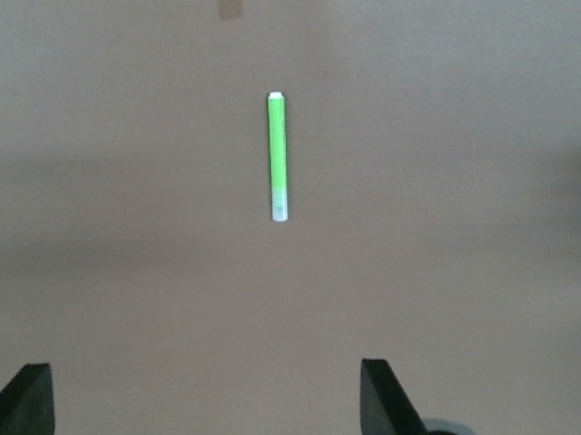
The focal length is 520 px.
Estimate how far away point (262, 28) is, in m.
0.51
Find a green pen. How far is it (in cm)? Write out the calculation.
Pixel: (275, 155)
Edge pixels: (276, 91), (279, 222)
Apparent span = √((279 − 276)² + (222 − 91)²) = 131 px
Actual span ≈ 13.5 cm
Depth = focal length × actual span / apparent span = 520 × 13.5 / 131 = 53.6 cm
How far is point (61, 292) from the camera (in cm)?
56.7
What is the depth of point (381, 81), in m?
0.52
